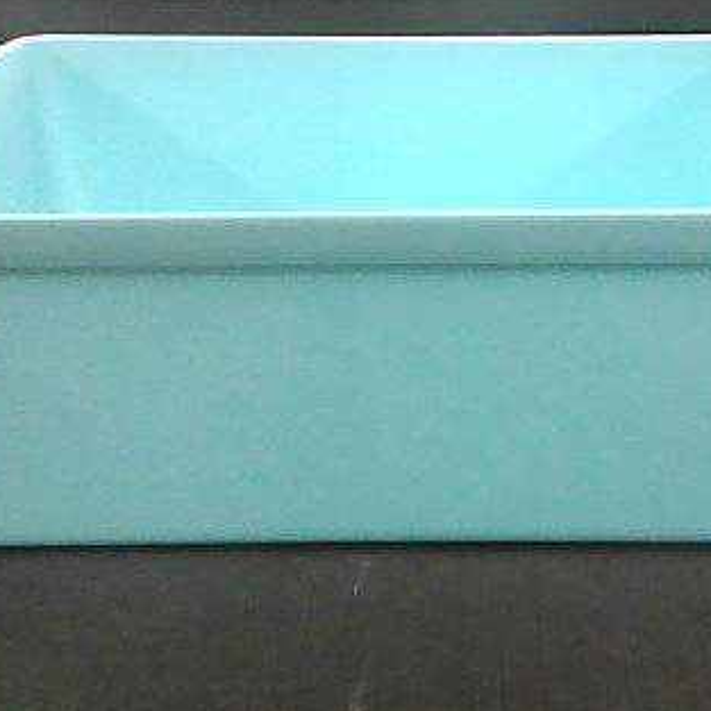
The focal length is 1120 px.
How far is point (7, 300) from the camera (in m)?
0.28
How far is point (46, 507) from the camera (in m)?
0.30
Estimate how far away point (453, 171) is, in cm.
49.8
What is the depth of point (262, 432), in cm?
29.4
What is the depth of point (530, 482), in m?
0.30
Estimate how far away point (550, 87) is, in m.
0.48
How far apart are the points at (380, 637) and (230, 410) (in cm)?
7.0
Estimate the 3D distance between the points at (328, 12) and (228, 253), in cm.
81.8
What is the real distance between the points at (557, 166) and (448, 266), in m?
0.24
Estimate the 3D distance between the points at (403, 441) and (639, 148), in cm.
24.6
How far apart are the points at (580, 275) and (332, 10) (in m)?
0.83
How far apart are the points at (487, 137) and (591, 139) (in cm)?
4.6
